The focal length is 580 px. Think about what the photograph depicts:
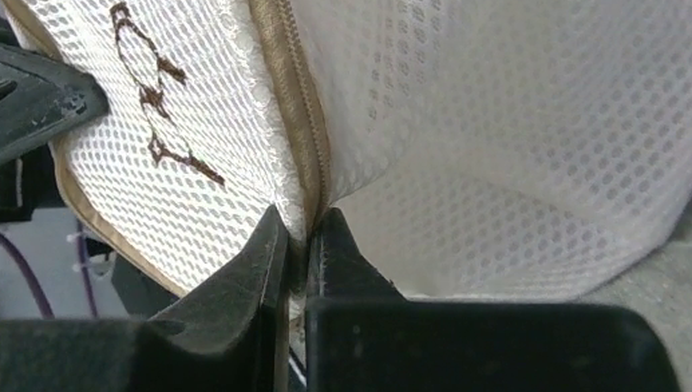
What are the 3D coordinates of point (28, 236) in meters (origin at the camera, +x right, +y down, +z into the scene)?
(-0.370, 0.046, 0.671)

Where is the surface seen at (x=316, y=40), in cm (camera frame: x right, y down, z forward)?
(-0.6, -3.3, 12.2)

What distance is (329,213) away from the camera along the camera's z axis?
0.433ft

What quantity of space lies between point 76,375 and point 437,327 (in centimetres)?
2.0

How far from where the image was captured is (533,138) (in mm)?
167

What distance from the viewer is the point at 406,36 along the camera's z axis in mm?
132

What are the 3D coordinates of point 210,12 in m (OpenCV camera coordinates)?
(-0.028, -0.037, 0.114)

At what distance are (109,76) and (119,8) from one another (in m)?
0.038

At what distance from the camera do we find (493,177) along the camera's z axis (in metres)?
0.170

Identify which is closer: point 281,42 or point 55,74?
point 281,42

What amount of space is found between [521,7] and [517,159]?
44mm

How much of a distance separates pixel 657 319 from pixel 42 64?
224 mm

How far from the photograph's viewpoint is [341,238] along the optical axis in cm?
11.5

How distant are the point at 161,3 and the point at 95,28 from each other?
0.050m

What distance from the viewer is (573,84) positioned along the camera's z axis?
16.2 cm

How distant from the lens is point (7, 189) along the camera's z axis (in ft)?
1.332

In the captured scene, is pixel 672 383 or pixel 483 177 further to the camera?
pixel 483 177

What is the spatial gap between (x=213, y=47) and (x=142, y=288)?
0.375 meters

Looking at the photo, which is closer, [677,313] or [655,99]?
[655,99]

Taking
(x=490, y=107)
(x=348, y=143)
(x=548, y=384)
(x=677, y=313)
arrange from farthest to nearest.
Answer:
(x=677, y=313)
(x=490, y=107)
(x=348, y=143)
(x=548, y=384)

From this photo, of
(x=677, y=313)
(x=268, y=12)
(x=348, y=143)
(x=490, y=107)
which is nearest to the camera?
(x=268, y=12)

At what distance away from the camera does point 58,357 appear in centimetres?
3.2

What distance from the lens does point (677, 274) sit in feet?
0.614
